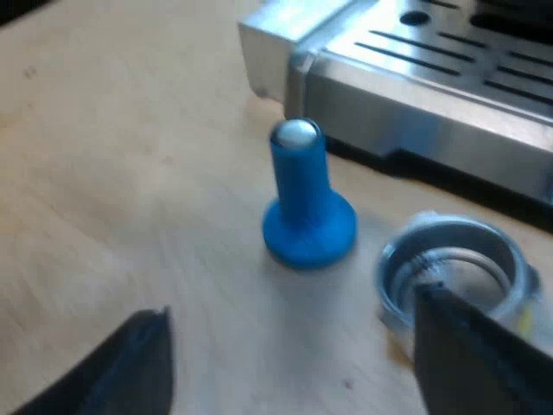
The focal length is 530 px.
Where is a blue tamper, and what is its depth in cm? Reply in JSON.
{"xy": [309, 224], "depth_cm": 26.4}
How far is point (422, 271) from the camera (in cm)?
24.1
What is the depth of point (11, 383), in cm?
25.1
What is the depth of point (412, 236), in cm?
23.6
